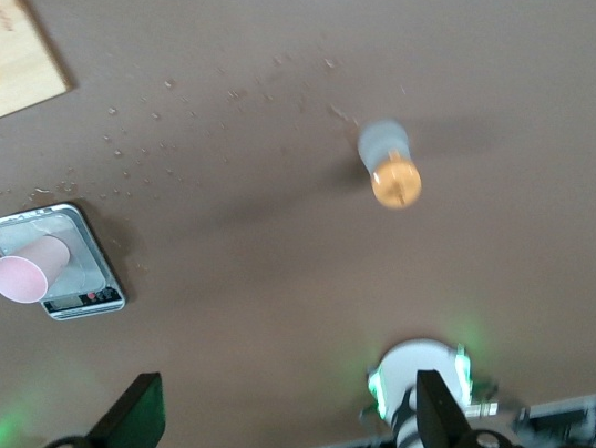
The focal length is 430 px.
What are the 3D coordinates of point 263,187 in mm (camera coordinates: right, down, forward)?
(-52, -55, 652)

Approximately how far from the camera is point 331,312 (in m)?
0.748

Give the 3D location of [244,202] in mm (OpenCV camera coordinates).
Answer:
(-82, -33, 665)

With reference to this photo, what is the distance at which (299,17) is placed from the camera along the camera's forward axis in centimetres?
53.9

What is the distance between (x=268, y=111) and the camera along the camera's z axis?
1.962 ft

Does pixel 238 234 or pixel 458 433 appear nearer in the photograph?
pixel 458 433

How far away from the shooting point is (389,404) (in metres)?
0.712

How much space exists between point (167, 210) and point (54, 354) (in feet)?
1.357

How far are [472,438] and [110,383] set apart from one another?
910 millimetres

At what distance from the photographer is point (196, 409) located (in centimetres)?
88.8

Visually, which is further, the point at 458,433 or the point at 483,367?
the point at 483,367

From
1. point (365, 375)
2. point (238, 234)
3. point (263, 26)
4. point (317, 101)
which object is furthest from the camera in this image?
point (365, 375)

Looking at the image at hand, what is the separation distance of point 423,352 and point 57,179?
0.662 meters

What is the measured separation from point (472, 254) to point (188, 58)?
1.680 feet

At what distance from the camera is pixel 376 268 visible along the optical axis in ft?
2.297

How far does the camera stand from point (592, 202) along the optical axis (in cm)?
61.5

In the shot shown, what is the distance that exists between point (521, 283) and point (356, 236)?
288mm

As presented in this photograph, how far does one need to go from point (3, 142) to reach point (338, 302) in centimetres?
57.3

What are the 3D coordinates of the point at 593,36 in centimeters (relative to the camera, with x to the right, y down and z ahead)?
(37.3, -23.8, 51.6)

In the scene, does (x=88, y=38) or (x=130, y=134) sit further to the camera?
(x=130, y=134)

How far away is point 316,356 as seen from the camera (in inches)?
31.37

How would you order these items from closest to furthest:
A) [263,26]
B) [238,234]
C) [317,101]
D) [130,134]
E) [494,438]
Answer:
[494,438] → [263,26] → [317,101] → [130,134] → [238,234]

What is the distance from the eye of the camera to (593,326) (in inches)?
28.21
